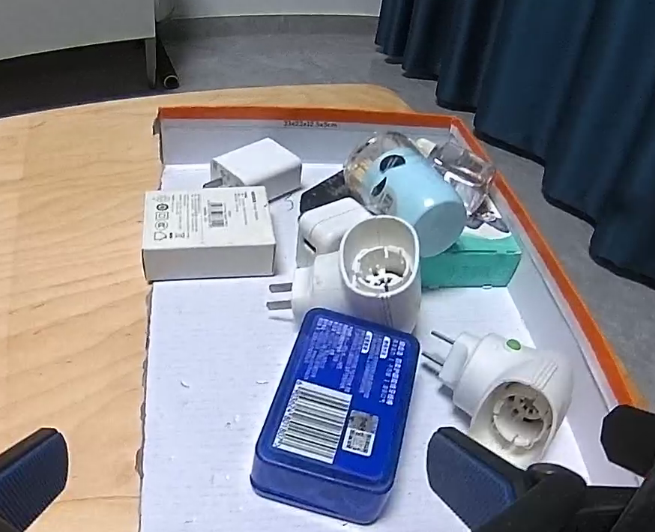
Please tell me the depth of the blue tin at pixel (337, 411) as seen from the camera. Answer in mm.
225 mm.
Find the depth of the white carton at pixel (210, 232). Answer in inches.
12.1 in.
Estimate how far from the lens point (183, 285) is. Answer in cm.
30.6 cm.
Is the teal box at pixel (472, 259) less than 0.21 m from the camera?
No.
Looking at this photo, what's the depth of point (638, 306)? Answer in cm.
97.3 cm.
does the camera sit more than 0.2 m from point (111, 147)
Yes.
